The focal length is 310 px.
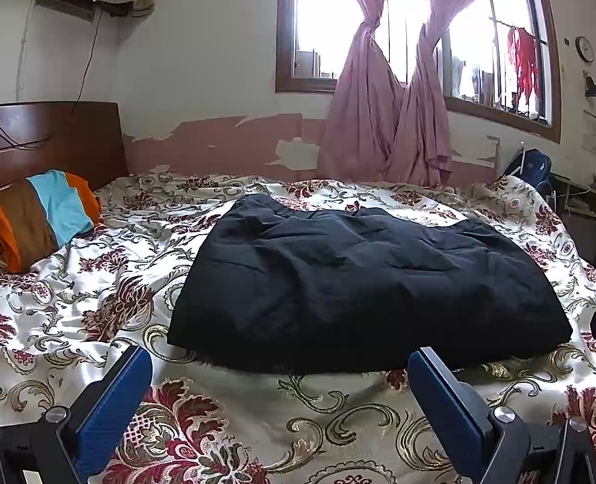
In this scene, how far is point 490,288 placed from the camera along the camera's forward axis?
13.31 inches

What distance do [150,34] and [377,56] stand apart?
3.878 ft

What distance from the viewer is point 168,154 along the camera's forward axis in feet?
4.929

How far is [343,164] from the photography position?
147.1cm

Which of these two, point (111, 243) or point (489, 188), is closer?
point (111, 243)

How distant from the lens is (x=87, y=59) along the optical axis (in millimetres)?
1024

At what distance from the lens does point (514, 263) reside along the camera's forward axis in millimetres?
389

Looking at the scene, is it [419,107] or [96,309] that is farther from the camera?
[419,107]

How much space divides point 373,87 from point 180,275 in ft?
4.309

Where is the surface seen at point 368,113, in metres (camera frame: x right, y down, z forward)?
(0.337, -0.610, 1.357)

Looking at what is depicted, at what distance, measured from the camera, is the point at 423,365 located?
96 millimetres

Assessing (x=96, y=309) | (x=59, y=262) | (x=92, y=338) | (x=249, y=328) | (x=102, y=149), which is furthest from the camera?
(x=102, y=149)

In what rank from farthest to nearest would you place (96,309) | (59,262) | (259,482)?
(59,262) → (96,309) → (259,482)

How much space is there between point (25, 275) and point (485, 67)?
7.125 ft

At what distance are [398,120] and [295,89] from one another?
1.713 ft

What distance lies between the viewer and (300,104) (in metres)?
1.417

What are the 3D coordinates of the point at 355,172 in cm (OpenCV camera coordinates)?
(28.2, -34.1, 147.1)

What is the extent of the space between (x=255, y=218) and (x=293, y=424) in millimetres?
302

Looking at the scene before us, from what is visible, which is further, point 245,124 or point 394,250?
point 245,124

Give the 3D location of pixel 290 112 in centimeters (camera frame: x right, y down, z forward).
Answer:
(-2.8, -63.8, 143.4)

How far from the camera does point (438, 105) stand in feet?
4.340

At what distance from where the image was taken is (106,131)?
4.068ft

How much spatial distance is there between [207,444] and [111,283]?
45.9 cm
